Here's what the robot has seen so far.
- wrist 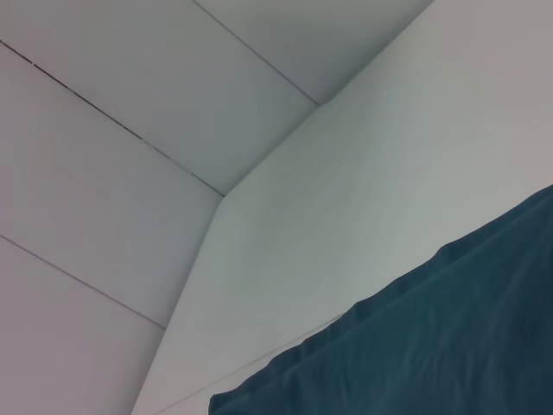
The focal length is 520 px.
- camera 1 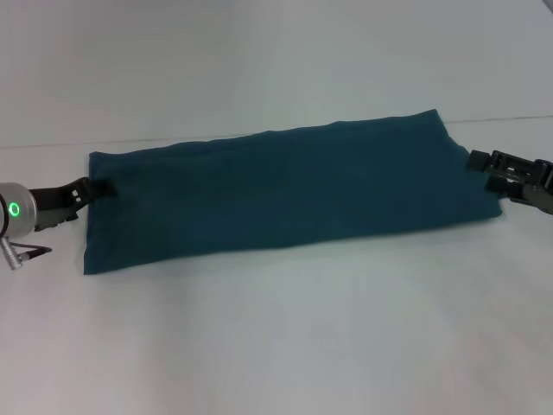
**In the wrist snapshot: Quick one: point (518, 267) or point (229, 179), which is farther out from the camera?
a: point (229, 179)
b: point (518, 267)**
a: point (229, 179)

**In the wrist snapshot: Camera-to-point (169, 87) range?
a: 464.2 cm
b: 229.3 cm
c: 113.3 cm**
c: 113.3 cm

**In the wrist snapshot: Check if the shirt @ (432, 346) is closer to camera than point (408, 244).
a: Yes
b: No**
a: Yes

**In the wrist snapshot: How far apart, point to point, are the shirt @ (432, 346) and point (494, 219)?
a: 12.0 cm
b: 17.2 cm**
a: 12.0 cm

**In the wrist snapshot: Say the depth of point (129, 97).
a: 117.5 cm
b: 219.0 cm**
a: 117.5 cm

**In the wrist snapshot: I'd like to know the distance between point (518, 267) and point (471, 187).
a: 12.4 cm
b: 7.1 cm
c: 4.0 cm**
a: 12.4 cm

